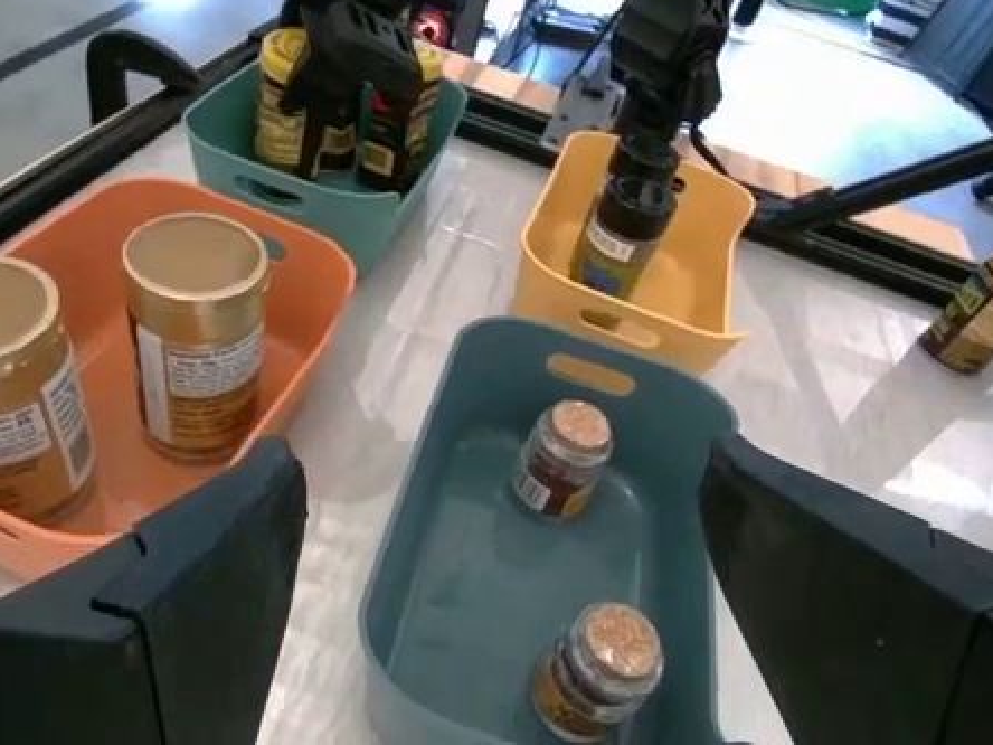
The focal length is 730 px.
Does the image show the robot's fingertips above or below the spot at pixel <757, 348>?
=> below
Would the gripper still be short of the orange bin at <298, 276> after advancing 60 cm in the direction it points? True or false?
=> false
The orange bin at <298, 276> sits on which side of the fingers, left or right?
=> left
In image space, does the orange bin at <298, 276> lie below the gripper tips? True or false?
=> false
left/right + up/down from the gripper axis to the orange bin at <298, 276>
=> left by 8.5 cm, down by 4.2 cm
